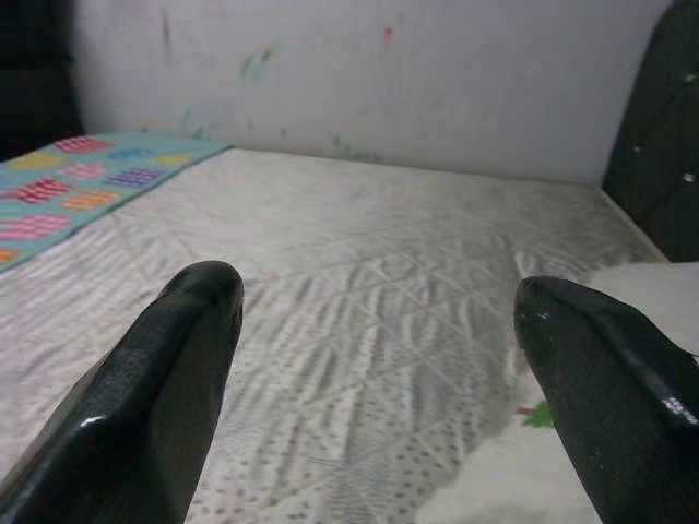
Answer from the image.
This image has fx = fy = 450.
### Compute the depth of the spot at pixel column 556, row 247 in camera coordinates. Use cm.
93.9 centimetres

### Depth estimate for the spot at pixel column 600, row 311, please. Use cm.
7.5 centimetres

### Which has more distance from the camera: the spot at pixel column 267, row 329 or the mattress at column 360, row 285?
the mattress at column 360, row 285

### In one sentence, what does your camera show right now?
My two dark gripper fingers are in front of a bed with a pale patterned cover, with a colourful patterned cloth at the far left and a marked, light-coloured wall behind.

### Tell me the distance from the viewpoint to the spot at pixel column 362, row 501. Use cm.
42.6 centimetres

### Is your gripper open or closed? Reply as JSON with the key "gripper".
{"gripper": "open"}

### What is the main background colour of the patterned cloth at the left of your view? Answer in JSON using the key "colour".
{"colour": "turquoise"}

